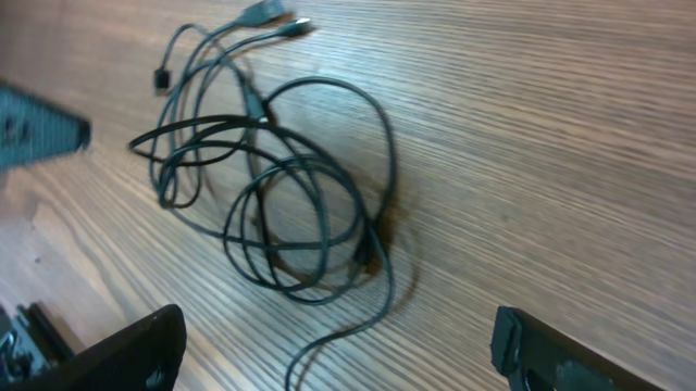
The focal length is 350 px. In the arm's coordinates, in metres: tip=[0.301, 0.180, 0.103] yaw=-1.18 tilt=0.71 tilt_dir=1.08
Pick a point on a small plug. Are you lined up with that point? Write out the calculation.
Small plug: pixel (298, 27)
Going straight down, the gripper lands at: (444, 276)
Error right in the image ≈ -0.103 m
Error up in the image ≈ 0.175 m
Image right, in the arm's axes = (cos(yaw), sin(yaw)) = (cos(-1.18), sin(-1.18)) = (0.381, -0.925)
Image up, in the arm's axes = (-sin(yaw), cos(yaw)) = (0.925, 0.381)
Move = error right × image right + error up × image up = -0.103 × (0.381, -0.925) + 0.175 × (0.925, 0.381) = (0.123, 0.162) m
Goal = tip + move = (0.301, 0.180) + (0.123, 0.162) = (0.424, 0.342) m
Distance to move = √(0.123² + 0.162²) = 0.203 m
Lined up (within 0.02 m)? 0.203 ≥ 0.02, so no
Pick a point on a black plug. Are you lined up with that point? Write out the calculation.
Black plug: pixel (160, 72)
Going straight down, the gripper lands at: (444, 276)
Error right in the image ≈ -0.267 m
Error up in the image ≈ 0.175 m
Image right, in the arm's axes = (cos(yaw), sin(yaw)) = (cos(-1.18), sin(-1.18)) = (0.381, -0.925)
Image up, in the arm's axes = (-sin(yaw), cos(yaw)) = (0.925, 0.381)
Move = error right × image right + error up × image up = -0.267 × (0.381, -0.925) + 0.175 × (0.925, 0.381) = (0.060, 0.314) m
Goal = tip + move = (0.301, 0.180) + (0.060, 0.314) = (0.361, 0.494) m
Distance to move = √(0.060² + 0.314²) = 0.320 m
Lined up (within 0.02 m)? 0.320 ≥ 0.02, so no
